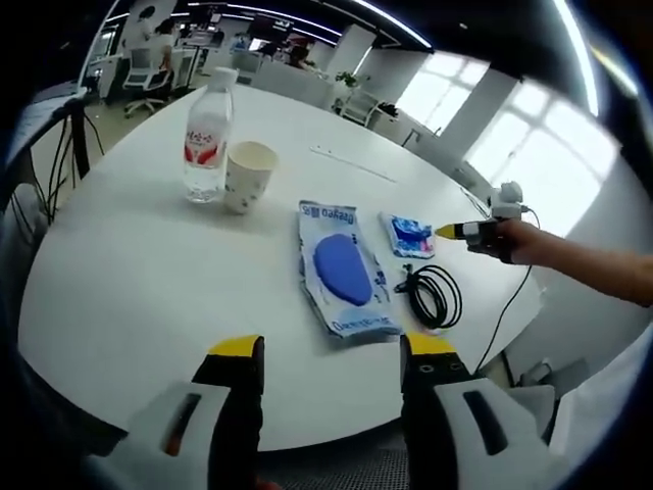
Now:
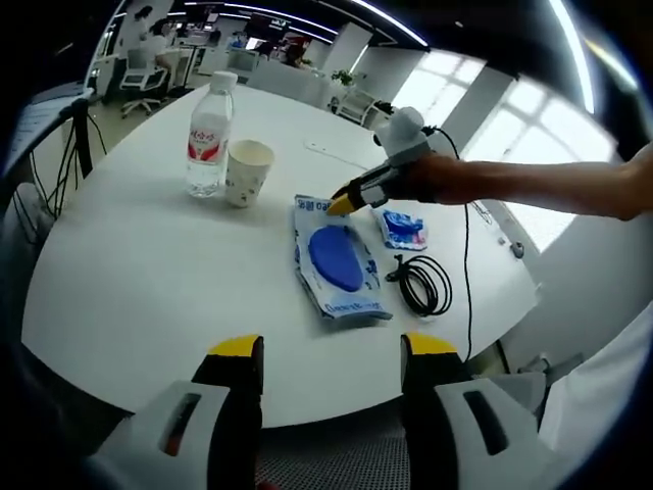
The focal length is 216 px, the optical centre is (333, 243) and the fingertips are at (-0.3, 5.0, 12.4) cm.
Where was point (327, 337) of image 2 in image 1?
[333, 354]
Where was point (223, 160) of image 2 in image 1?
[222, 164]
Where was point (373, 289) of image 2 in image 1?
[383, 302]
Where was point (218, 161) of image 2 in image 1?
[217, 165]
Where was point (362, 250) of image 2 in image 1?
[371, 260]
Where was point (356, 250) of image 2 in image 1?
[364, 260]
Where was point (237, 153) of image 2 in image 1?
[237, 156]
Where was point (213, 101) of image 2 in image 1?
[212, 100]
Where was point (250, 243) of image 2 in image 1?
[251, 251]
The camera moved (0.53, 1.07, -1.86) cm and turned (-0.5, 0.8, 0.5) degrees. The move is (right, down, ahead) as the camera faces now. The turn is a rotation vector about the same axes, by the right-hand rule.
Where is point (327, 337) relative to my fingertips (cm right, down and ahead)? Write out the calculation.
Same point in image 1: (333, 354)
Lens distortion: too large to triangulate
Depth by eye ≈ 22.7 cm
Right of the camera ≈ -0.7 cm
Down from the camera ≈ 10.5 cm
Offset = (right, down, depth) - fingertips = (-0.7, 10.5, 22.7) - (-0.3, 5.0, 12.4) = (-0.4, 5.5, 10.3) cm
Would closing now pinch that exact spot? no
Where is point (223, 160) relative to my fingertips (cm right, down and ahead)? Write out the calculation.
Same point in image 1: (222, 164)
Lens distortion: too large to triangulate
Depth by eye ≈ 25.1 cm
Right of the camera ≈ -14.8 cm
Down from the camera ≈ -11.2 cm
Offset = (right, down, depth) - fingertips = (-14.8, -11.2, 25.1) - (-0.3, 5.0, 12.4) = (-14.5, -16.2, 12.7) cm
Would closing now pinch that exact spot? no
